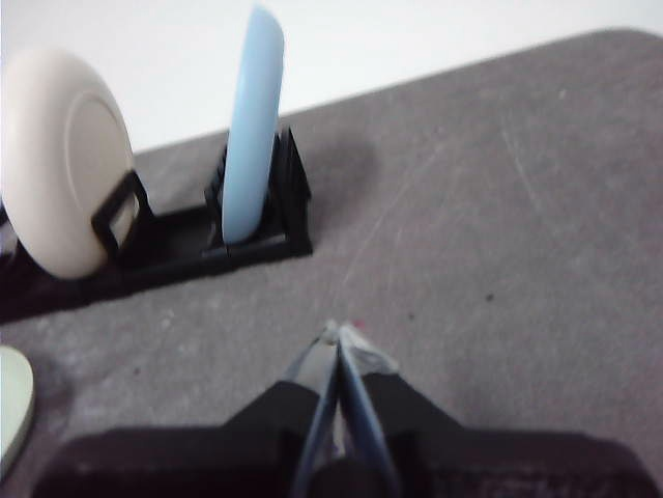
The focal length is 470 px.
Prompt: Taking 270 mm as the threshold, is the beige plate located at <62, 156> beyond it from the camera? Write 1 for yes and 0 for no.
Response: 1

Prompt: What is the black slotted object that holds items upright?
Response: A dish rack

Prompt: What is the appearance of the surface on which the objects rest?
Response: The objects rest on a dark greyish-brown surface with faint scratches and marks.

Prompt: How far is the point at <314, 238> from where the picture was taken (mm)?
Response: 421

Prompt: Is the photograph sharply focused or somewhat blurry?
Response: The photograph is somewhat soft and blurry.

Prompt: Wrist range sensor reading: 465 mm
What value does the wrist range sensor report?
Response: 465 mm

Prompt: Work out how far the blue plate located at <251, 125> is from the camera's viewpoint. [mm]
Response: 311

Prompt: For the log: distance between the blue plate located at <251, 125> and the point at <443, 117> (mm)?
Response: 337

